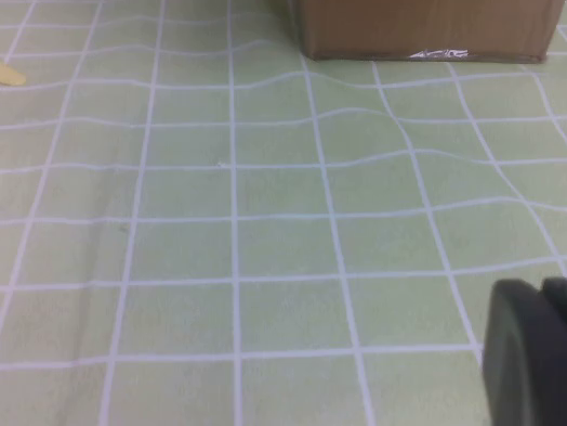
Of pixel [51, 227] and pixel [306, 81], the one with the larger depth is pixel [306, 81].
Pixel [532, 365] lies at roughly 3.4 in from the camera.
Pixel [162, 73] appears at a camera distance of 16.2 in.
